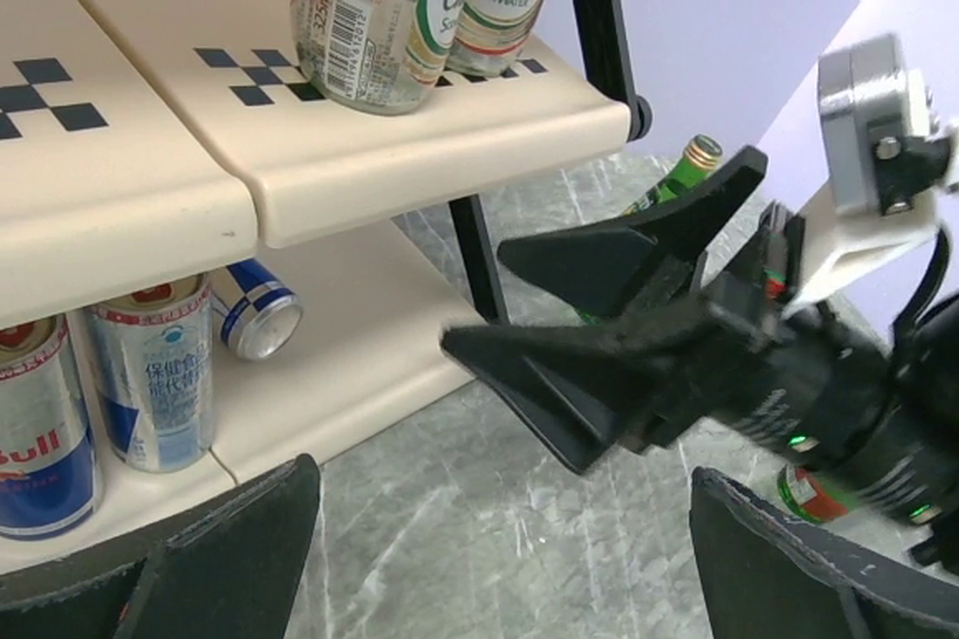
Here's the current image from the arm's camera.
| the blue-silver can at pixel (x=255, y=310) from gripper fingertips | 28.8cm |
